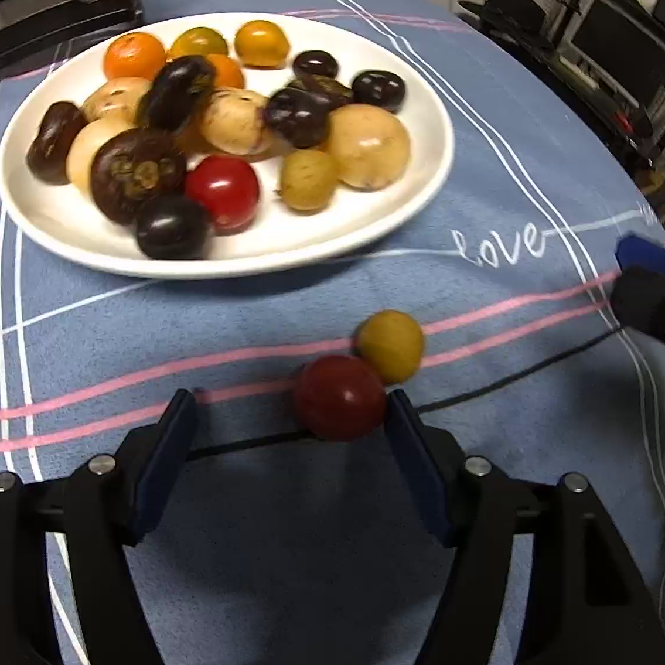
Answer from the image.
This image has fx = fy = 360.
what is distance of the dark red tomato at pixel [338, 391] to the camera
11.0cm
I need the width of the dark red tomato at pixel [338, 391].
3.0cm
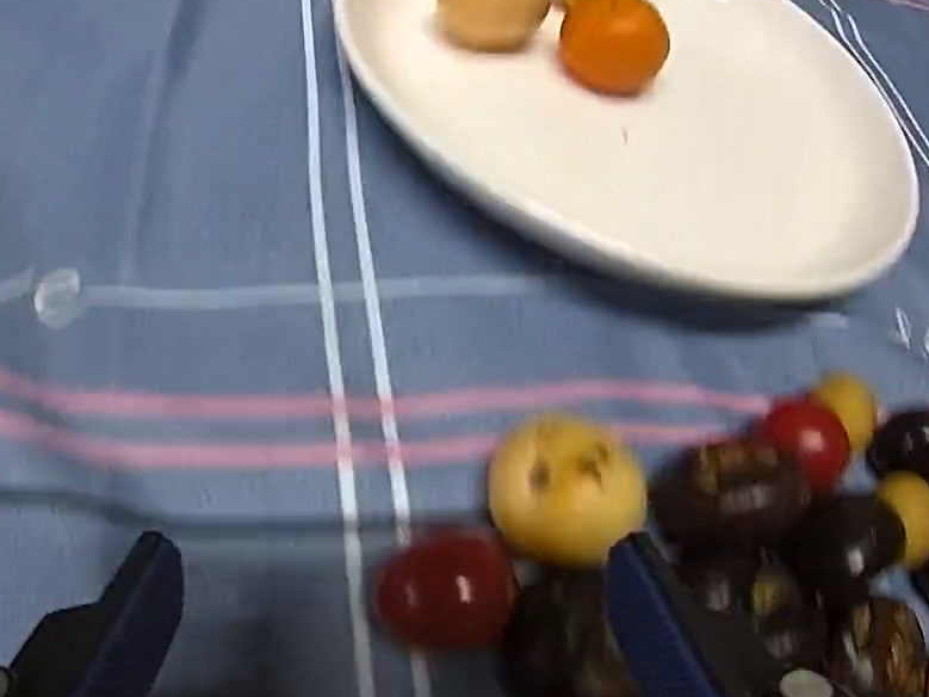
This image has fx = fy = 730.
what is distance of the white plate to the camera
27.2cm
I need the width of the red fruit at pixel [447, 591].
3.2cm
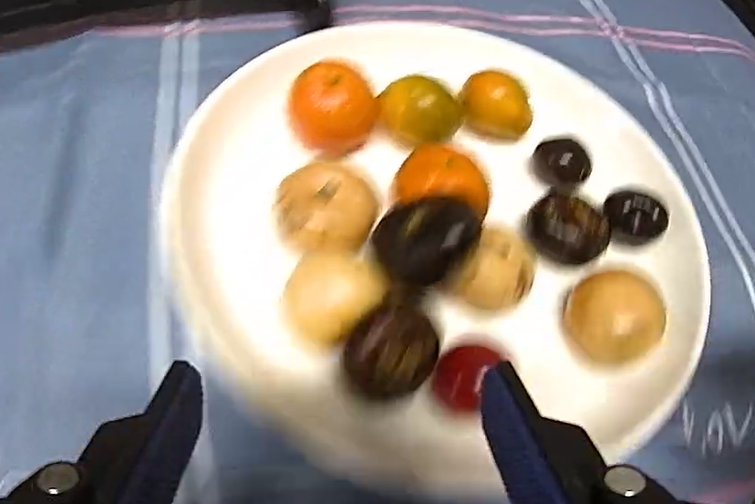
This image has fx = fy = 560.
what is distance of the white plate to the camera
23.5cm
I need the width of the big dark fruit at pixel [422, 241].
3.8cm
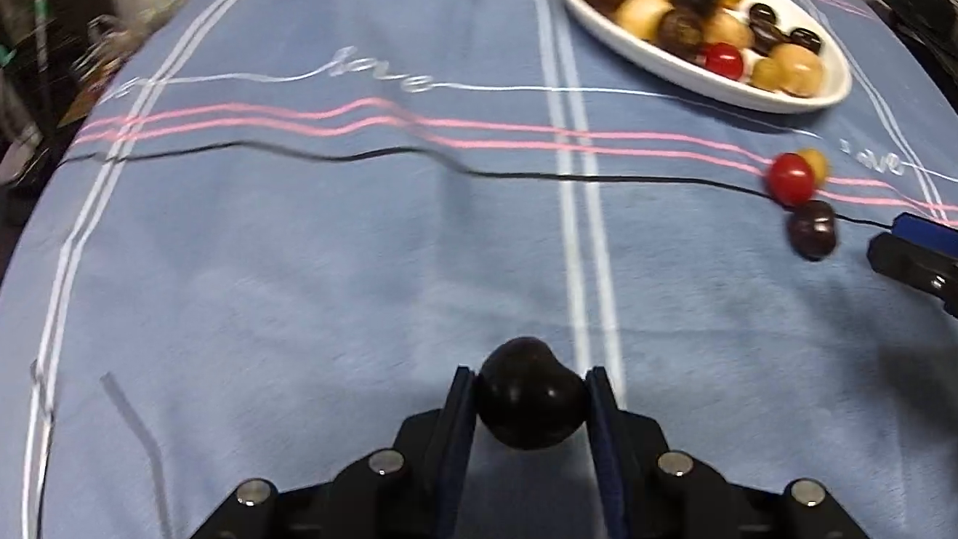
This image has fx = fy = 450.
what is distance of the dark round fruit at pixel [530, 398] to the camera
10.8cm
I need the width of the dark round fruit at pixel [530, 398].
3.0cm
